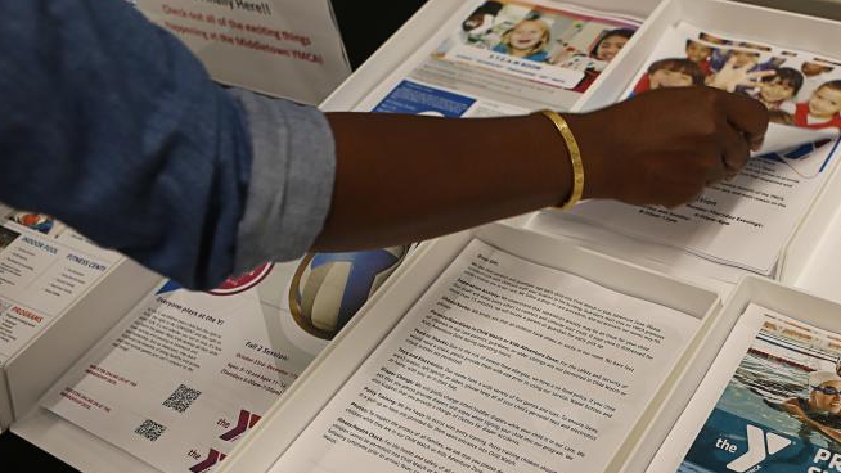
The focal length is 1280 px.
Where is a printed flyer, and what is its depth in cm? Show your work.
Location: (212, 359)
Edges: (89, 431), (403, 251)
Size in the image = sqrt((403 - 89)**2 + (431 - 251)**2) = 362 px
True size ~ 28.3 cm
Depth = focal length * true size / size in the image = 1280 * 28.3 / 362 = 100.1 cm
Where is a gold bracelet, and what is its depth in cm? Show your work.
Location: (571, 158)
Edges: (558, 113), (578, 202)
Size in the image = sqrt((578 - 558)**2 + (202 - 113)**2) = 91 px
True size ~ 6.7 cm
Depth = focal length * true size / size in the image = 1280 * 6.7 / 91 = 94.2 cm
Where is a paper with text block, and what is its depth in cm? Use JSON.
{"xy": [480, 428], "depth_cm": 92.3}
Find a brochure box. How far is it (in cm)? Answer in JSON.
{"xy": [329, 383], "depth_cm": 95.0}
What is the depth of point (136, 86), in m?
0.720
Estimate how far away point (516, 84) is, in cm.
117.2
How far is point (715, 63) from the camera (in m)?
1.156
